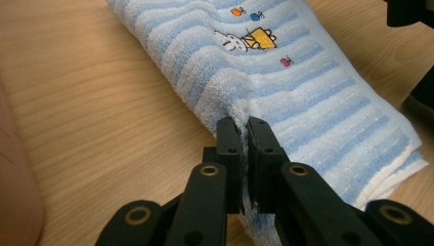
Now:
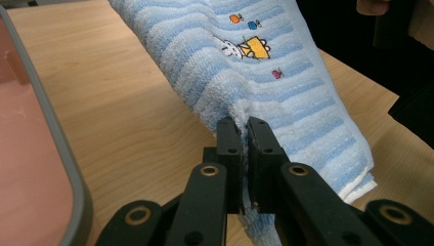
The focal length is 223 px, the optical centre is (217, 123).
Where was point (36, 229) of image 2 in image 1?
out of view
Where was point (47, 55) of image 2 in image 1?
out of view
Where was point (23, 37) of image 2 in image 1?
out of view
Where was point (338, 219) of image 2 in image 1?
on the gripper
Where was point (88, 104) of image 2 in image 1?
[45, 22]
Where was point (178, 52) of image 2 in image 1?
moved
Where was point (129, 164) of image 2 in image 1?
[96, 101]
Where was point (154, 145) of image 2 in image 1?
[134, 78]
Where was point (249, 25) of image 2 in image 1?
moved
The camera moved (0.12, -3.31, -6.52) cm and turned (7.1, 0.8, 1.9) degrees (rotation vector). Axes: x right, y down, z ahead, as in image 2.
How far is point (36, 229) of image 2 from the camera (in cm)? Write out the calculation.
Same point in image 1: out of view, so can't triangulate
Depth by eye ≈ 16.5 cm
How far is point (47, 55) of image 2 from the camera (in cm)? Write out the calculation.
Same point in image 1: out of view, so can't triangulate
Depth by eye ≈ 29.9 cm
